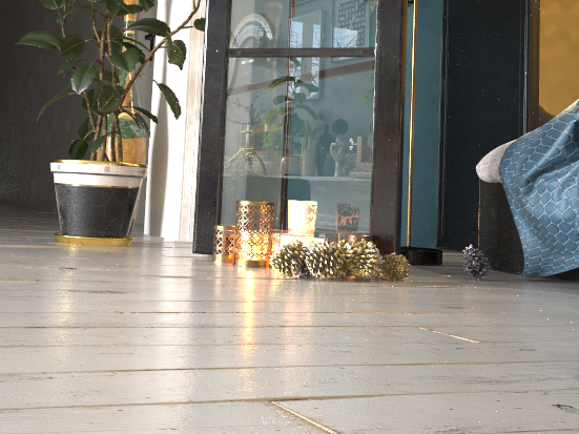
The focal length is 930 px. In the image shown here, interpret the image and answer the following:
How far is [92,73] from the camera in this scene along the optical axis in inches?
126

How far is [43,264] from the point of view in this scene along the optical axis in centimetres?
234

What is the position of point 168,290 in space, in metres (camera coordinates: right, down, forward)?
(-0.25, 0.15, 1.95)

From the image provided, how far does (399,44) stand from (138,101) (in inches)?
61.2

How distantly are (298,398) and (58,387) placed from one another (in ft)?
0.81

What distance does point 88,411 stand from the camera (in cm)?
87

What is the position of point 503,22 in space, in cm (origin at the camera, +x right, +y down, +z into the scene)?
(96, -87, 421)

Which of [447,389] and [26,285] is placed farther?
[26,285]

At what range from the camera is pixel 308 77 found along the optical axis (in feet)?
9.50

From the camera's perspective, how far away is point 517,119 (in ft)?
13.6

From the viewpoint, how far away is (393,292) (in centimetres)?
222

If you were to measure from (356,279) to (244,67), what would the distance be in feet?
2.70

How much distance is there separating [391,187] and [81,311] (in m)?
1.46

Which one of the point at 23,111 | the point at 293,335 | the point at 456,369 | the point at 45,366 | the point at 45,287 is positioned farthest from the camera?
the point at 23,111

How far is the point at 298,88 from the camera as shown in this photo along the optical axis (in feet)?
9.54

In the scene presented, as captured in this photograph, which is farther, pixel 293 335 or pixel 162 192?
pixel 162 192

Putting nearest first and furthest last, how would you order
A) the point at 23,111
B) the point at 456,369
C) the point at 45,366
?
the point at 45,366, the point at 456,369, the point at 23,111

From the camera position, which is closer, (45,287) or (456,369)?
(456,369)

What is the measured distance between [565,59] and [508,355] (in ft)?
10.0

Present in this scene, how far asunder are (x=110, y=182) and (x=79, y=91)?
336mm

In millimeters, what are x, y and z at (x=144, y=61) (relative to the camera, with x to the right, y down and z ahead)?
(-526, -563, 3326)

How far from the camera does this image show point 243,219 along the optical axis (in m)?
2.68

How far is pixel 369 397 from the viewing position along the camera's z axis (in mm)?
1030
